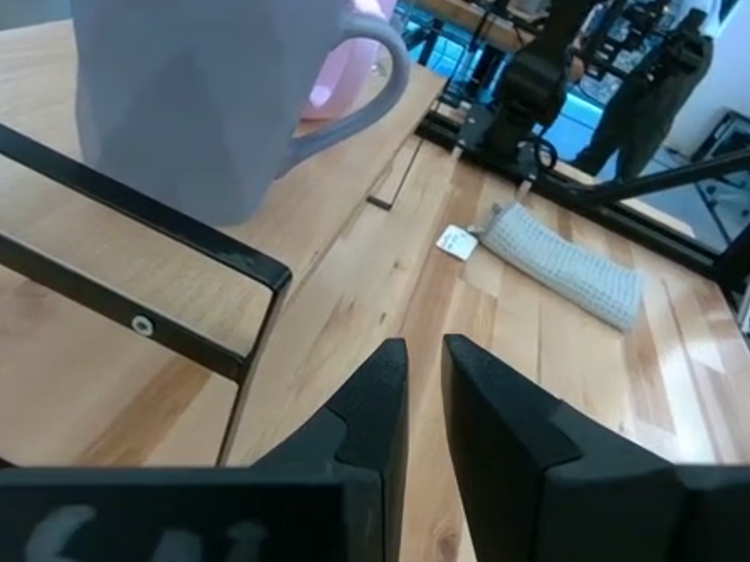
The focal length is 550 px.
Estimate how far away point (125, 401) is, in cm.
31.2
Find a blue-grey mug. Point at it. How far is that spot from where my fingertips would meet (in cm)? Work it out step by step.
Where the fingertips would meet: pixel (421, 360), depth ~ 11.0 cm
Blue-grey mug: pixel (217, 76), depth ~ 16.7 cm
Forward = object depth - fingertip depth = 16.7 - 11.0 = 5.7 cm
Right of the fingertips ~ -5.8 cm
Down from the fingertips ~ -7.7 cm
Total distance = sqrt(forward**2 + right**2 + down**2) = sqrt(5.7**2 + (-5.8)**2 + (-7.7)**2) = 11.2 cm
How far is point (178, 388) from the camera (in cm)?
33.1
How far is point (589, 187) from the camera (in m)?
0.81
